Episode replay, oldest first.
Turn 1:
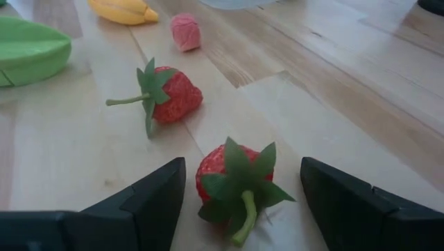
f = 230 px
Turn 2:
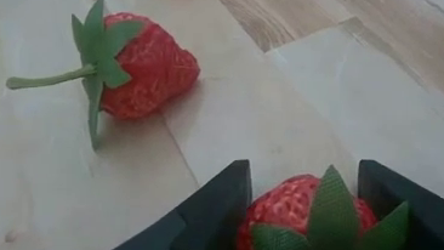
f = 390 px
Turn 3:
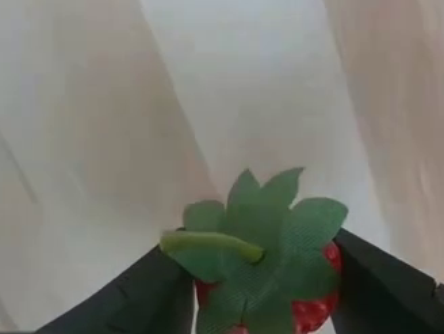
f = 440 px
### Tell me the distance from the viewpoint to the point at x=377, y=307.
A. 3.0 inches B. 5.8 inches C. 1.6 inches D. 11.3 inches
A

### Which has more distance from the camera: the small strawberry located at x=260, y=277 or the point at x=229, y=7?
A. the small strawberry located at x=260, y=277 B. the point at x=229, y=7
B

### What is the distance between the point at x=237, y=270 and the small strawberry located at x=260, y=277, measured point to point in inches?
0.2 inches

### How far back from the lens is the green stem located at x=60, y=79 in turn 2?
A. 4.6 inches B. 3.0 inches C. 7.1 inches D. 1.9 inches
A

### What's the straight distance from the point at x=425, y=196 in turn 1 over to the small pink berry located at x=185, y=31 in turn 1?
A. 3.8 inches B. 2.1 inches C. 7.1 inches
C

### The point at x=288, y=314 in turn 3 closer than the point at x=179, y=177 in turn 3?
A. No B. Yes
B

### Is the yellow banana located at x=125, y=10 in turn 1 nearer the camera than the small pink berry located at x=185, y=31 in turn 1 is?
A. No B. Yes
A

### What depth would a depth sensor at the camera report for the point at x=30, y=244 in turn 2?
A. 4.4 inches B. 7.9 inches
A

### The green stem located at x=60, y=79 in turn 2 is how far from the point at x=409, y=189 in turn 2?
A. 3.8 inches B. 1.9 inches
A

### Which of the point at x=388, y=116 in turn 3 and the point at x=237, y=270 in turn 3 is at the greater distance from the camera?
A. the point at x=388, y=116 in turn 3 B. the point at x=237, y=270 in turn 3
A

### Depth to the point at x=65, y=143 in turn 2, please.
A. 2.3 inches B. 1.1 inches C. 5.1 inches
C

